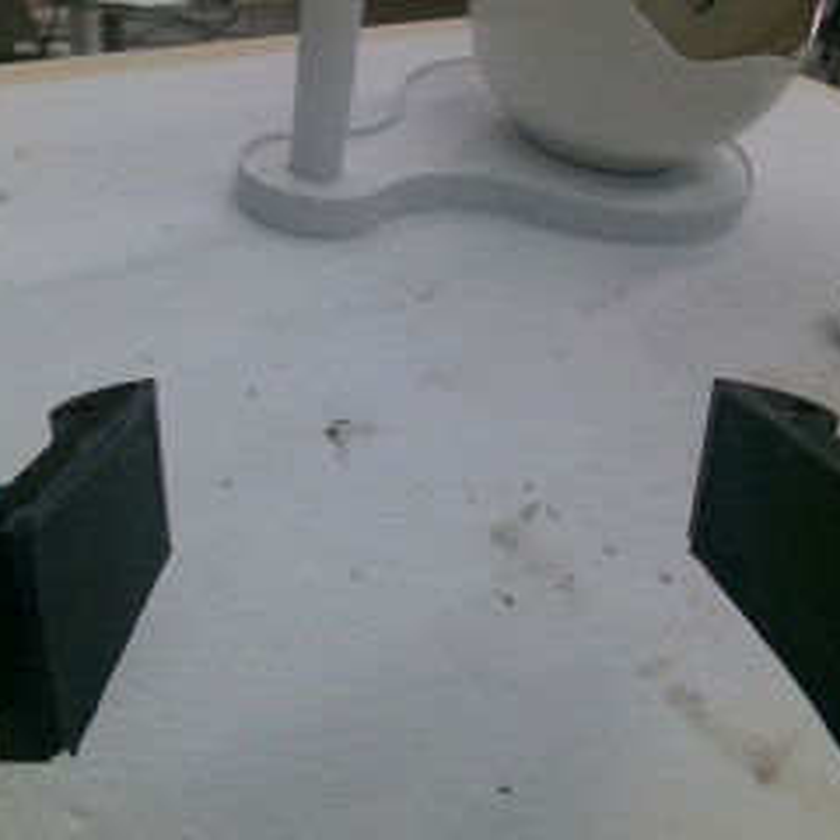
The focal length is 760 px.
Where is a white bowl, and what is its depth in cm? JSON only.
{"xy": [635, 82], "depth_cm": 27.7}
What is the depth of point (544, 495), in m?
0.196
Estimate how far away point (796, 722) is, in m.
0.159
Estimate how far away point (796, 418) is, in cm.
9.1
